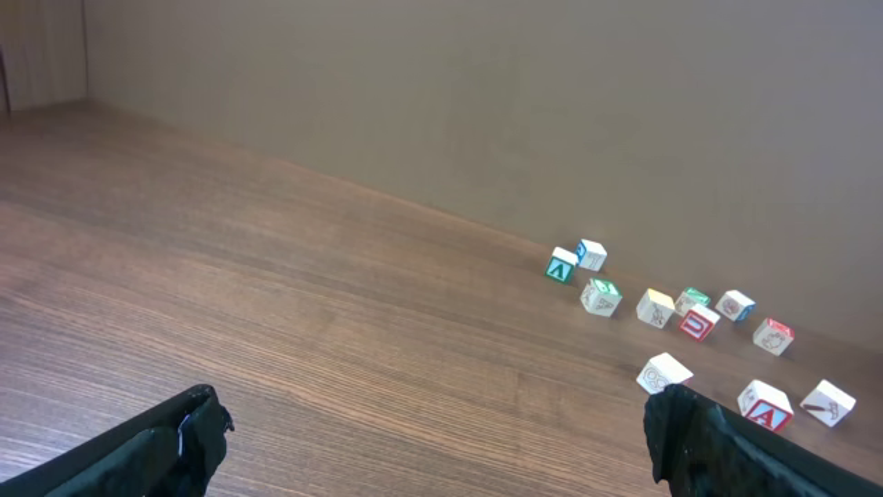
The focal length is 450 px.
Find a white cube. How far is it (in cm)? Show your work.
Position in the image: (829, 402)
Endpoints: (818, 417), (838, 389)
Apparent span = √((838 − 818)² + (417 − 389)²) = 34 px
Physical span ≈ 3.5 cm
Distance from the camera = focal length × physical span ÷ apparent span = 450 × 3.5 ÷ 34 = 46.3 cm
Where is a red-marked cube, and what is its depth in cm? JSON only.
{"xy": [700, 318], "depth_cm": 52.7}
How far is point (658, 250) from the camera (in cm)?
62.9
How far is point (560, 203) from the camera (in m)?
0.618
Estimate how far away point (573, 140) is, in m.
0.577
